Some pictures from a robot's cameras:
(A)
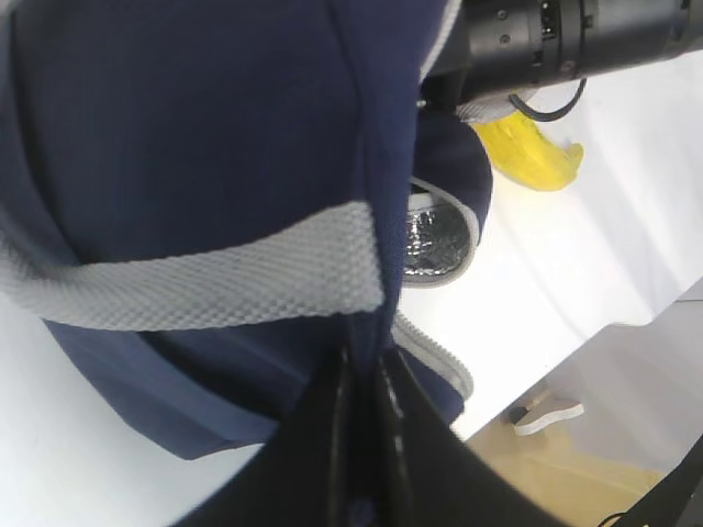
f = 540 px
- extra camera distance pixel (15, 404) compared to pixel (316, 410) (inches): 6
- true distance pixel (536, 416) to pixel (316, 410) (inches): 55
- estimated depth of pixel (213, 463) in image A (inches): 11
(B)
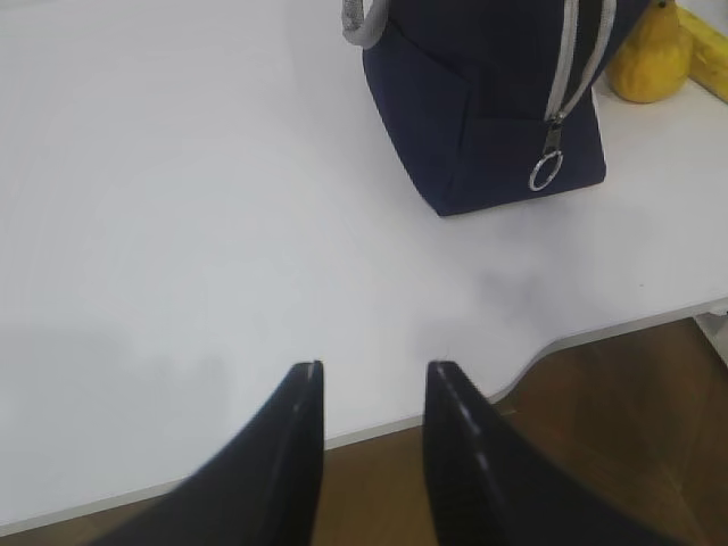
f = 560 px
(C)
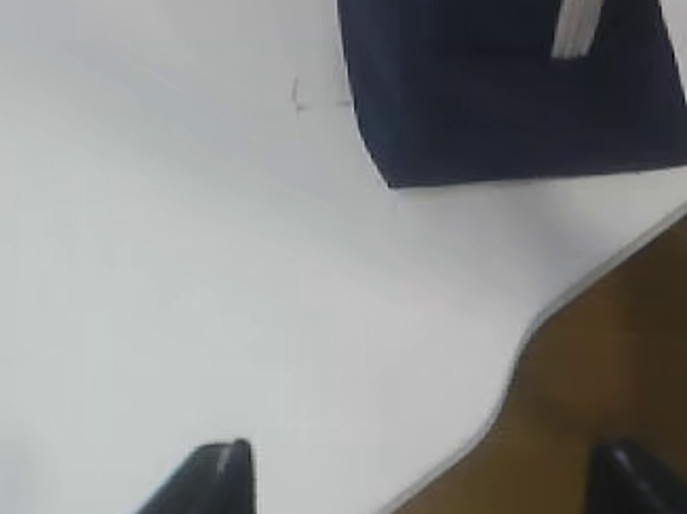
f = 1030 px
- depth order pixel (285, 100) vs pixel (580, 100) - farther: pixel (285, 100)
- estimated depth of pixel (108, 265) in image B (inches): 17
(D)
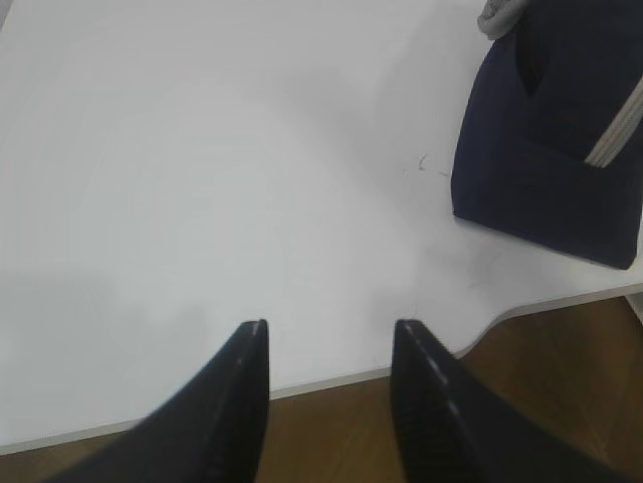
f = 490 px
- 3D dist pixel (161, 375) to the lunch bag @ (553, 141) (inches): 12
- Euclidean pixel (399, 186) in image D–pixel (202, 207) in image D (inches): 7
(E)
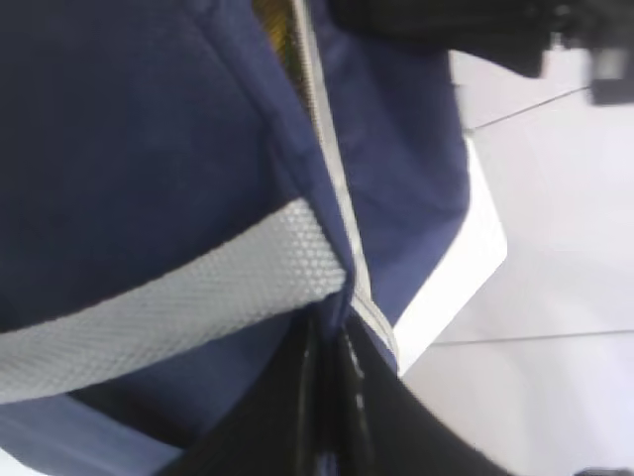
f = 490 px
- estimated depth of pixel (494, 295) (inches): 35
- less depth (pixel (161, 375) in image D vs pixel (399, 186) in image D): pixel (161, 375) in image D
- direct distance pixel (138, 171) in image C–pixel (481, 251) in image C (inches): 6
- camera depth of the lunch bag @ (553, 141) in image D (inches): 12
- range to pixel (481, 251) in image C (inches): 17
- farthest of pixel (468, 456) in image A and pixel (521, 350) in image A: pixel (521, 350) in image A
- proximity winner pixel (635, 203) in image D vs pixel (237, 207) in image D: pixel (635, 203) in image D
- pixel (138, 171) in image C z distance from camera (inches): 19
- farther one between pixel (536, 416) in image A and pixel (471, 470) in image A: pixel (536, 416) in image A
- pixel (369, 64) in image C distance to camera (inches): 16
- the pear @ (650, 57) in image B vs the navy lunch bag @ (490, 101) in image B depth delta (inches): 4
